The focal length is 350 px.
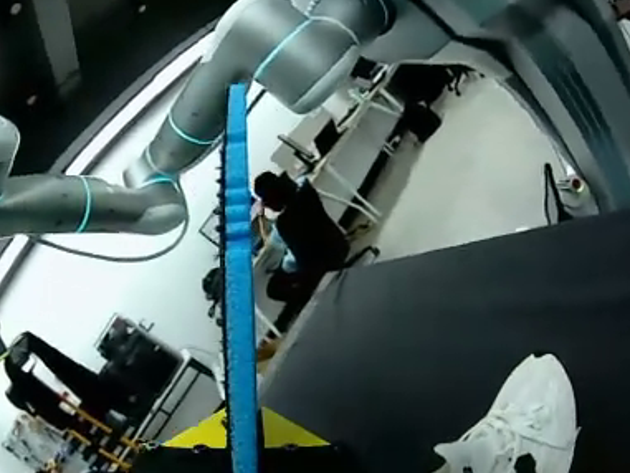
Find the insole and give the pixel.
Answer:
[237, 286]

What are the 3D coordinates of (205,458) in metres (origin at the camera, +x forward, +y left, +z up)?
(0.064, 0.023, -0.050)

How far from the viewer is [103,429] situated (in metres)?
1.84

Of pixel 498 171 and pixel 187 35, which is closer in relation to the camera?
pixel 498 171

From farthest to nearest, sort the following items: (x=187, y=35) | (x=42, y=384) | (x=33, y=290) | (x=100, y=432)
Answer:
(x=187, y=35) > (x=33, y=290) > (x=100, y=432) > (x=42, y=384)

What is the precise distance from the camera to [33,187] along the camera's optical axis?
14.82 inches

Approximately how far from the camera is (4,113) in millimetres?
1953

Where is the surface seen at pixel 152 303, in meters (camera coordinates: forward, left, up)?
(2.867, 1.454, -0.594)

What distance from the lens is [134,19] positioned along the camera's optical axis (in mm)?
2832

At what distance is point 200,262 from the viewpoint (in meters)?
3.12

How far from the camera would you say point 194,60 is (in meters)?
3.30

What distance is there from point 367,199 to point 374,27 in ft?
11.66

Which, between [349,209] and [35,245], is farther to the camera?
[349,209]

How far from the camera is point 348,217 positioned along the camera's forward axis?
388.5cm

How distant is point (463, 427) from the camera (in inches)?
14.64

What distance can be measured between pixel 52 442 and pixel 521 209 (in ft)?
13.61

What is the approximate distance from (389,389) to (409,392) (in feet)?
0.17

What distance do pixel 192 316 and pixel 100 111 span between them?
2161 mm
